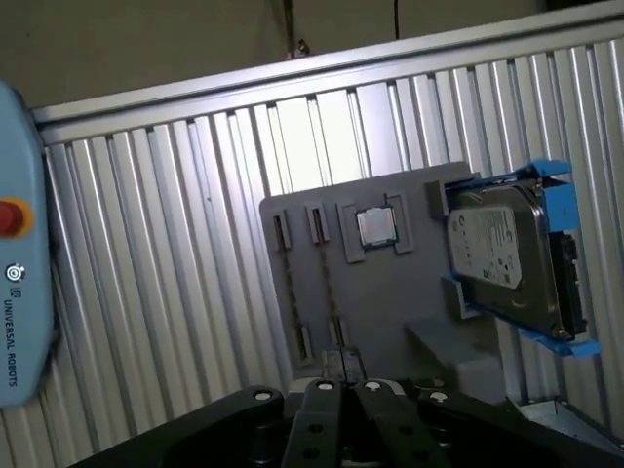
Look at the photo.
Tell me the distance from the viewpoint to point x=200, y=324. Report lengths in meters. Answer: 0.380
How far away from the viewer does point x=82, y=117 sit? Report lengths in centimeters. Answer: 36.8
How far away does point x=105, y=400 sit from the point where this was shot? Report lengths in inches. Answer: 15.0
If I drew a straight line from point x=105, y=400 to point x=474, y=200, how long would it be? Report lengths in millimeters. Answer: 393
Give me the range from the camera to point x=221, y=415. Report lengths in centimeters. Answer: 9.9
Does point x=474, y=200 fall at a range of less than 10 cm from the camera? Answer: No
